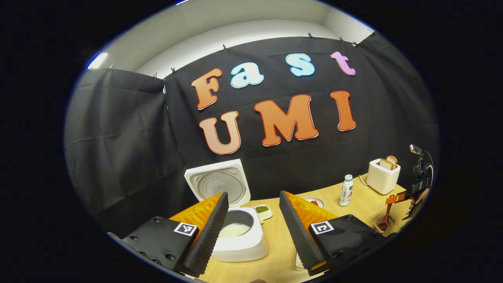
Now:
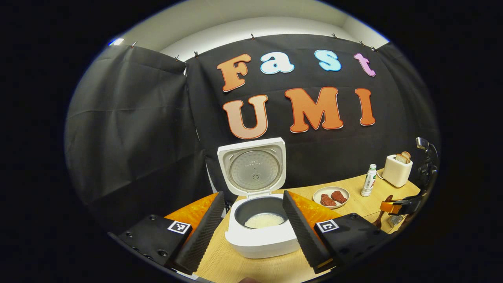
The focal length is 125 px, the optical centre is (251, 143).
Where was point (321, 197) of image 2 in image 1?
hidden
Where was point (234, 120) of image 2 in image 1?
[210, 137]
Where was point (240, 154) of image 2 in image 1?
[204, 175]
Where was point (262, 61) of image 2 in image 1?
[232, 74]
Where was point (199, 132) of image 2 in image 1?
[182, 148]
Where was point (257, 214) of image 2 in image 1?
[230, 225]
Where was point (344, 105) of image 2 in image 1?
[318, 112]
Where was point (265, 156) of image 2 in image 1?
[226, 177]
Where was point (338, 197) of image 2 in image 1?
hidden
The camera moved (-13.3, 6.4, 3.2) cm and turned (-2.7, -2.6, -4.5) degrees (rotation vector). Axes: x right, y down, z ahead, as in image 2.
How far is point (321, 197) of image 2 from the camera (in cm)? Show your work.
Same point in image 1: hidden, so can't triangulate
Depth ≈ 53.5 cm
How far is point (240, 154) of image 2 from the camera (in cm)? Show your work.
Same point in image 1: (204, 175)
Lens distortion: too large to triangulate
Depth ≈ 42.5 cm
